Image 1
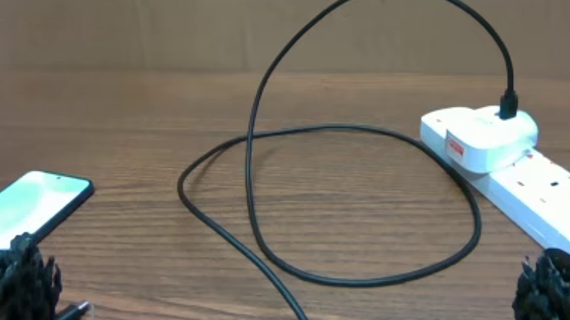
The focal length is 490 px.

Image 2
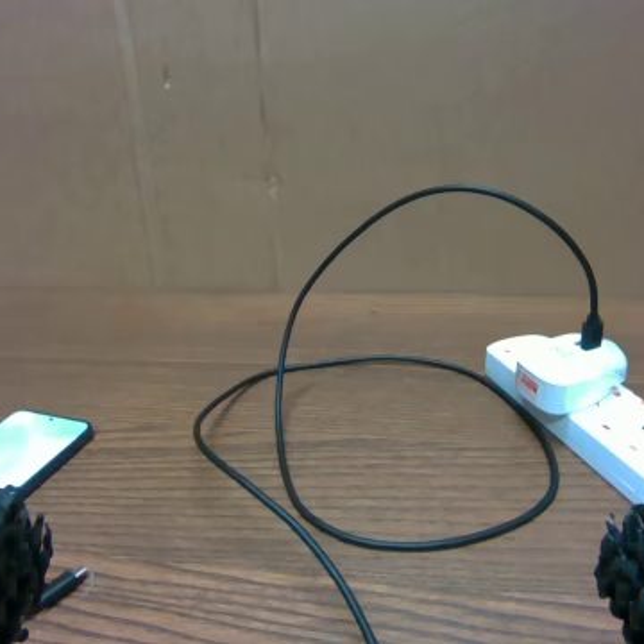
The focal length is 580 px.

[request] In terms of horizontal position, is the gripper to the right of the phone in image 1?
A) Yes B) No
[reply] A
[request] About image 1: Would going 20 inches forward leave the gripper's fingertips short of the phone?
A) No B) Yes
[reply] A
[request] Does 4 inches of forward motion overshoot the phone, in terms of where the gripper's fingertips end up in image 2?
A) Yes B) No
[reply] B
